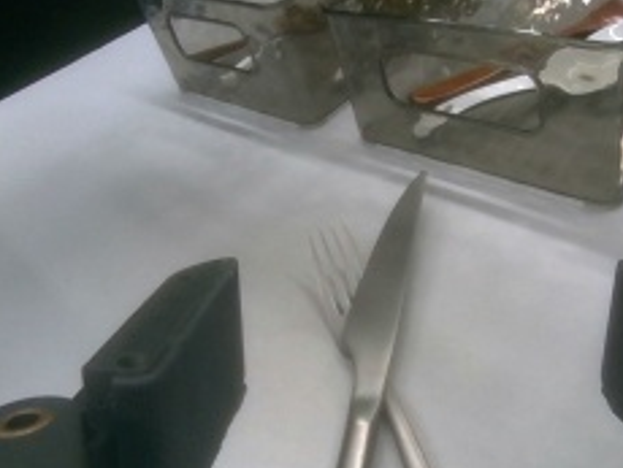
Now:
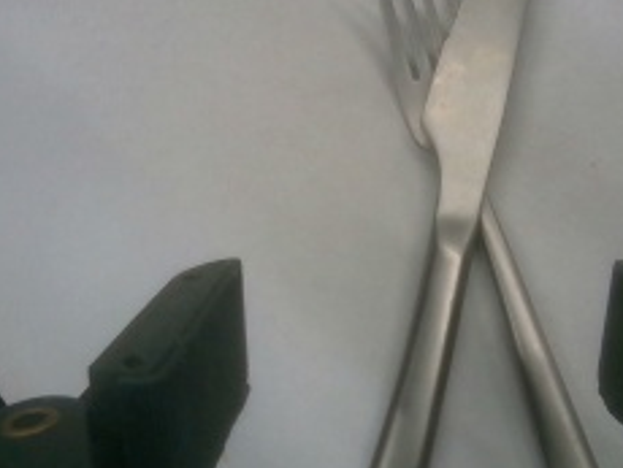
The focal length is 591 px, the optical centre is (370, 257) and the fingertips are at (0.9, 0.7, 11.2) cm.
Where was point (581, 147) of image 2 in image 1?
[457, 345]
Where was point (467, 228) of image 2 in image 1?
[374, 404]
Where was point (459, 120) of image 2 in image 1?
[367, 333]
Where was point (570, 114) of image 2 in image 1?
[449, 325]
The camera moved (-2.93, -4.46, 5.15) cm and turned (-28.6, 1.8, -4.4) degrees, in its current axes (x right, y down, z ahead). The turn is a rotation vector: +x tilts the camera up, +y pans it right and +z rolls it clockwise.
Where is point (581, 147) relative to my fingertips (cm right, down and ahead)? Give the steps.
Match in image 1: (457, 345)
Lens distortion: small
Without the rotation = (457, 345) rotated by (28.6, -1.8, 4.4) degrees = (446, 47)
Shift in x = 446 - 581 = -135 px
Pixels from centre = 446 - 370 = 76 px
Depth = (focal length * move right - pixels from centre * move ahead) / shift = (591 * (-2.93) - 76 * 5.15) / (-135) = (-1731.63 - 391.4) / (-135) = -2123.03 / (-135) = 15.7 cm
Right of the camera = (x - centre x) * depth / focal length = (581 - 370) * 15.7 / 591 = 5.6 cm
Down from the camera = (y - centre y) * depth / focal length = (147 - 257) * 15.7 / 591 = -2.9 cm
From the fingertips = (right, down, depth) - fingertips = (5.6, -2.9, 15.7) - (0.9, 0.7, 11.2) = (4.7, -3.6, 4.5) cm
If I closed now, would that point be between the fingertips? no
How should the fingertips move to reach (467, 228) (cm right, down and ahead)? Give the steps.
Match in image 1: (374, 404)
Lens distortion: small
Without the rotation = (374, 404) rotated by (28.6, -1.8, 4.4) degrees = (355, 102)
Shift in y = 102 - 228 = -126 px
Pixels from centre = 102 - 257 = -155 px
Depth = (focal length * move down - pixels from centre * move ahead) / shift = (591 * (-4.46) - (-155) * 5.15) / (-126) = (-2635.86 - (-798.25)) / (-126) = -1837.61 / (-126) = 14.6 cm
Right of the camera = (x - centre x) * depth / focal length = (467 - 370) * 14.6 / 591 = 2.4 cm
Down from the camera = (y - centre y) * depth / focal length = (228 - 257) * 14.6 / 591 = -0.7 cm
From the fingertips = (right, down, depth) - fingertips = (2.4, -0.7, 14.6) - (0.9, 0.7, 11.2) = (1.5, -1.4, 3.4) cm
If I closed now, would that point be between the fingertips? no
